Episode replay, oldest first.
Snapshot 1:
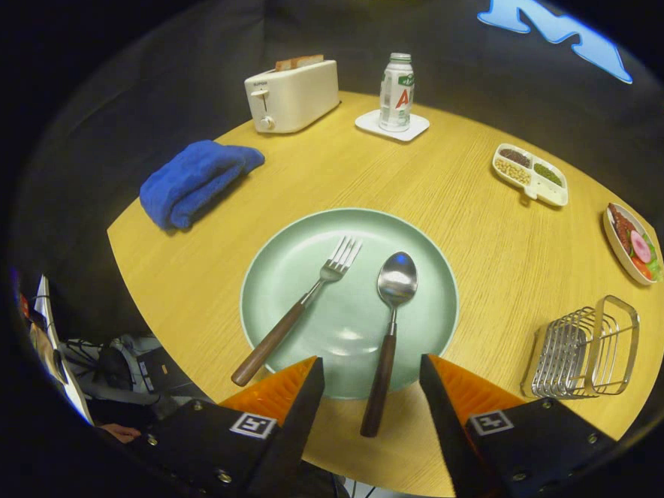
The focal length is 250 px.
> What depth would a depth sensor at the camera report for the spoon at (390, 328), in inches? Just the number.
7.8
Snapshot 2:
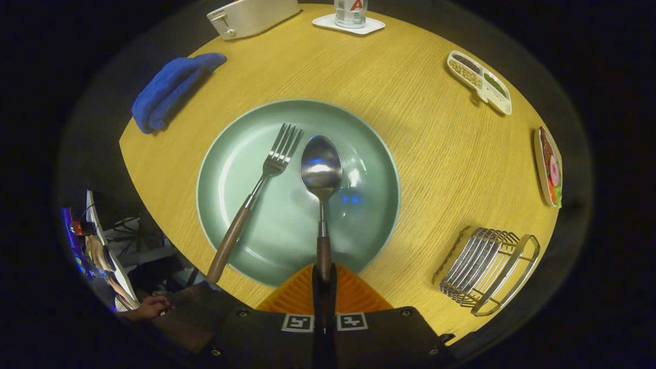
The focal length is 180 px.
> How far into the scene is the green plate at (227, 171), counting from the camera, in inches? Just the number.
7.2
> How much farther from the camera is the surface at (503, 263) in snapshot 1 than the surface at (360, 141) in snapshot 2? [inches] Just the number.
2.2
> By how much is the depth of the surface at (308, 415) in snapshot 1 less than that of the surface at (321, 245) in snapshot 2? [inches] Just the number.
1.5
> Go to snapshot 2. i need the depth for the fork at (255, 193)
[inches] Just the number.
6.7
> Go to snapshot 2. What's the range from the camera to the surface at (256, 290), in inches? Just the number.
6.8
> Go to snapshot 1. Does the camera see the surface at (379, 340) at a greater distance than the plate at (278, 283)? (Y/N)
N.
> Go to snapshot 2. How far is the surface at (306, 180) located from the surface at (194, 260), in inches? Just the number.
8.1
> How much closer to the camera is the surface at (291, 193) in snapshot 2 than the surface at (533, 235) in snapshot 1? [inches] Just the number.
2.6
